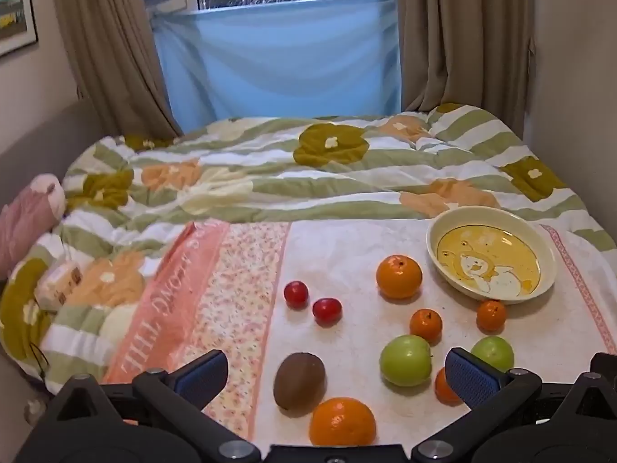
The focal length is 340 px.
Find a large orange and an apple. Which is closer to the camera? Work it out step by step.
Large orange: pixel (340, 420), depth ≈ 26.9 cm
Apple: pixel (405, 359), depth ≈ 31.8 cm
Compare the depths: 26.9 < 31.8
Closer: large orange
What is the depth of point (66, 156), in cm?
100.7
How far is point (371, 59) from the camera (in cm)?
135.0
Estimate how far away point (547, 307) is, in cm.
39.5
